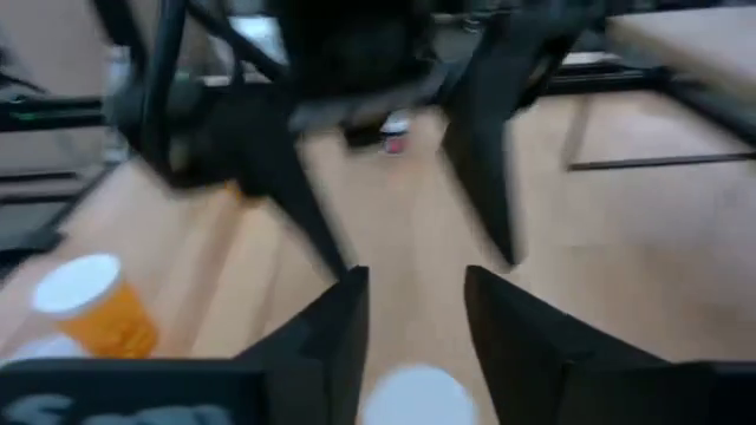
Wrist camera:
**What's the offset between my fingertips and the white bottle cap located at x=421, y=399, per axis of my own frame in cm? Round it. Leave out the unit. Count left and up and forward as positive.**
(-1, -7, 2)

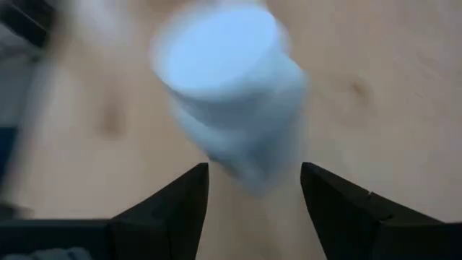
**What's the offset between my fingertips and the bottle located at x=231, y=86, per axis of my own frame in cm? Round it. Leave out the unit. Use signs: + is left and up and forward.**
(1, 4, -3)

